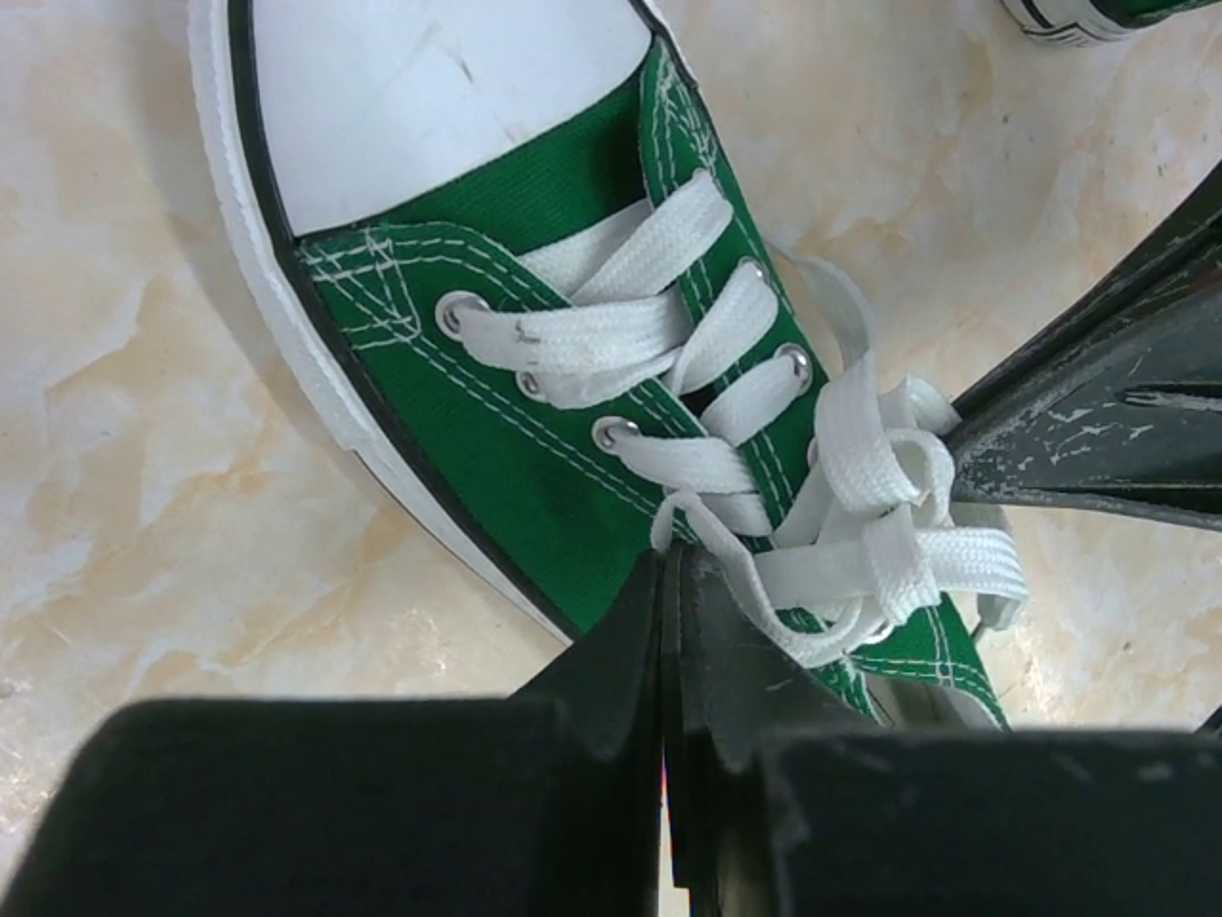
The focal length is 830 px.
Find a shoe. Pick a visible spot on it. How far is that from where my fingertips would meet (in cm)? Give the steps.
Where the fingertips would meet: at (678, 566), depth ≈ 14.9 cm
Shoe: at (505, 258), depth ≈ 13.3 cm
Ahead = object depth - fingertip depth = 13.3 - 14.9 = -1.6 cm
Right of the fingertips ≈ -2.8 cm
Down from the fingertips ≈ -5.1 cm
Straight-line distance = √(ahead² + right² + down²) = √((-1.6)² + (-2.8)² + (-5.1)²) = 6.0 cm
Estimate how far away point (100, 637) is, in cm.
15.4
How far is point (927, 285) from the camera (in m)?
0.232
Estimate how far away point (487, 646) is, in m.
0.190
